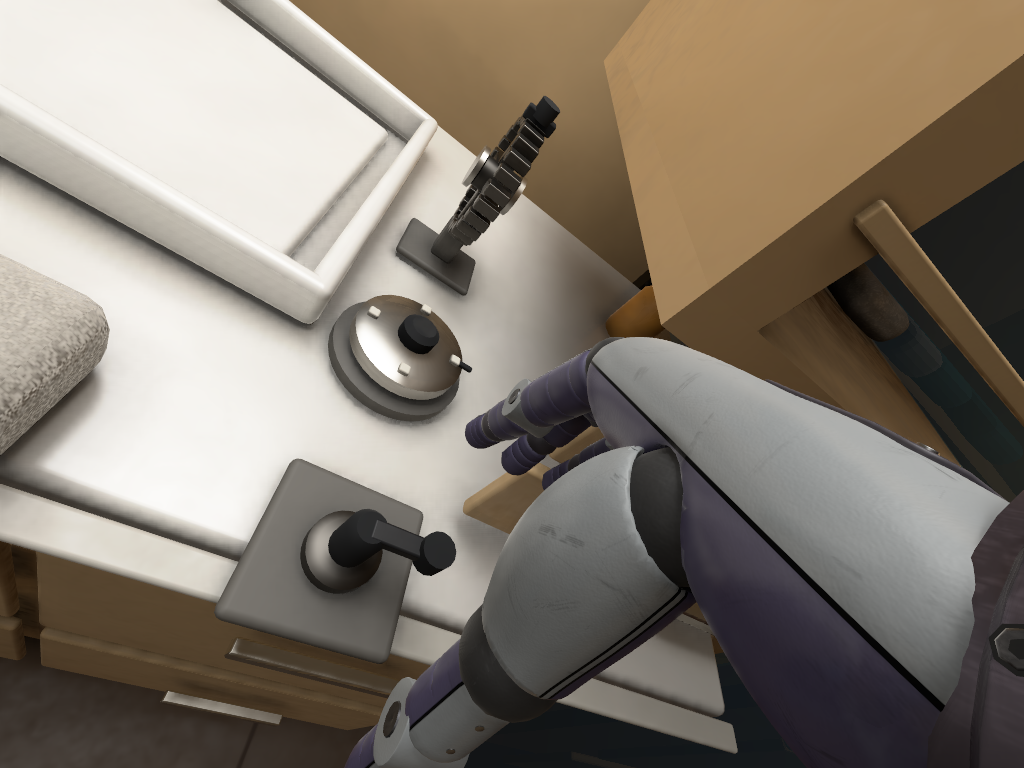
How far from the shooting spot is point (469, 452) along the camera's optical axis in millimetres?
456

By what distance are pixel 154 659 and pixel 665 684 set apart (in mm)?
678

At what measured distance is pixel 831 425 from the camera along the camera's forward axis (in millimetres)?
67

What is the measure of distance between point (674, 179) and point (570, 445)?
0.196 metres

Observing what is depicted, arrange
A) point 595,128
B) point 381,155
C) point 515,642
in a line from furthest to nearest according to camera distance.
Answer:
point 595,128 > point 381,155 > point 515,642

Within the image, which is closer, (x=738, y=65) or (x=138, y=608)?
(x=738, y=65)

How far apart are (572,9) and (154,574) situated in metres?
1.145

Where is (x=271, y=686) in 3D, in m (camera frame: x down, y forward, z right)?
(0.460, 0.705, -0.366)

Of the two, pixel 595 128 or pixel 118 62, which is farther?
pixel 595 128

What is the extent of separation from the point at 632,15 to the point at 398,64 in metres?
0.506

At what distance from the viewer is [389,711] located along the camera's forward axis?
11.7cm

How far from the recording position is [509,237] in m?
0.759

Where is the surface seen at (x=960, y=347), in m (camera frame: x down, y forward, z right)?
(-0.019, 0.236, 0.228)

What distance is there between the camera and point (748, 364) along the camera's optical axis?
262 millimetres

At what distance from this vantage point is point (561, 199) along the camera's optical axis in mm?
1213

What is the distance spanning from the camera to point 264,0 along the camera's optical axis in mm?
600

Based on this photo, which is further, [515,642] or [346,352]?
[346,352]

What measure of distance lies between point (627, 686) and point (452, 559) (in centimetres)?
26.3

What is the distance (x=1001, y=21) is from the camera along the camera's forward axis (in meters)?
0.170

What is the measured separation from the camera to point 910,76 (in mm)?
192

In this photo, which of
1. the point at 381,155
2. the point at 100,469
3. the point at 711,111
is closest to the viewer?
the point at 100,469

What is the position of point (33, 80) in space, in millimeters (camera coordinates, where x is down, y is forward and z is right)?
(-236, 361, -372)

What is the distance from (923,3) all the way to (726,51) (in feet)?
0.561
